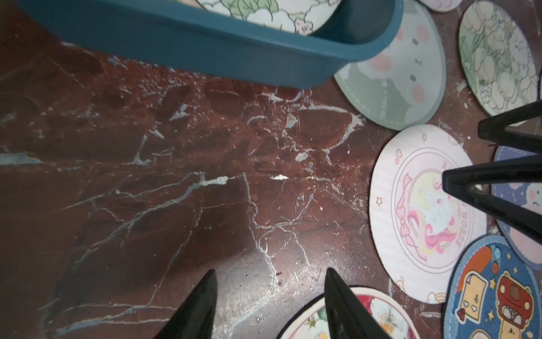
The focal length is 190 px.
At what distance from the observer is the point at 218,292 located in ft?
0.464

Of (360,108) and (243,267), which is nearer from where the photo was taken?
(243,267)

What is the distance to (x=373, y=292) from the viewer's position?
0.584 feet

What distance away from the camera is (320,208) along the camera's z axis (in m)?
0.173

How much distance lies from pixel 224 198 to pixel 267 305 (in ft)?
0.285

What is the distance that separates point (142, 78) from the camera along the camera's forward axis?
14.2cm

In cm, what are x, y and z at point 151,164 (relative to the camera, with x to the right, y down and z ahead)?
(-8.6, -0.3, 13.7)

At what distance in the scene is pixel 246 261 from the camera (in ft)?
0.490

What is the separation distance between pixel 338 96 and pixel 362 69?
0.139 feet

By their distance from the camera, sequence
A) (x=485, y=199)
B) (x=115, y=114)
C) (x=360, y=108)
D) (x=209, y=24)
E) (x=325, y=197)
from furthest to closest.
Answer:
(x=360, y=108), (x=325, y=197), (x=115, y=114), (x=485, y=199), (x=209, y=24)

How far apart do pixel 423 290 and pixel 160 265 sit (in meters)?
0.251

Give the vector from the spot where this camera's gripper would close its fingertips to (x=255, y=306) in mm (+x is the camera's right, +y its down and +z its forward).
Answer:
(-11, 51, 53)

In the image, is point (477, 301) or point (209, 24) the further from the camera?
point (477, 301)

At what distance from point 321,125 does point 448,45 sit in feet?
0.770

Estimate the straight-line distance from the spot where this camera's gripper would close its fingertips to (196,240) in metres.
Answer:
0.072

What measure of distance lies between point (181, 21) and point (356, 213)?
0.620ft

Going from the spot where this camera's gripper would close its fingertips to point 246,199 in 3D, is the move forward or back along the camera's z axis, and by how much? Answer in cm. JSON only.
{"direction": "forward", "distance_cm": 5.9}

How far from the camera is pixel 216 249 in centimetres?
14.4

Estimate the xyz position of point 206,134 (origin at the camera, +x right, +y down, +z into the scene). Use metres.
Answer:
(-0.051, -0.025, 0.151)

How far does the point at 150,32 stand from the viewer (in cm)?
9.5

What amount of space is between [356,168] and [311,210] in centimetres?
6.4

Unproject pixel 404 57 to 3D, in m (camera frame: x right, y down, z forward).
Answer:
(0.158, -0.122, 0.223)

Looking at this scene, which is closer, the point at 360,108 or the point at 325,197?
the point at 325,197

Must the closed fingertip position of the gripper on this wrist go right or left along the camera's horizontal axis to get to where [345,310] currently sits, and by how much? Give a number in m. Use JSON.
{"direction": "right", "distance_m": 0.027}

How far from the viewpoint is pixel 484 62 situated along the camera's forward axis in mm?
269

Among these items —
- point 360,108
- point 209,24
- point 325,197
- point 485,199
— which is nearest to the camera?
point 209,24

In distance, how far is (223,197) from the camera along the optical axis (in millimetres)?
150
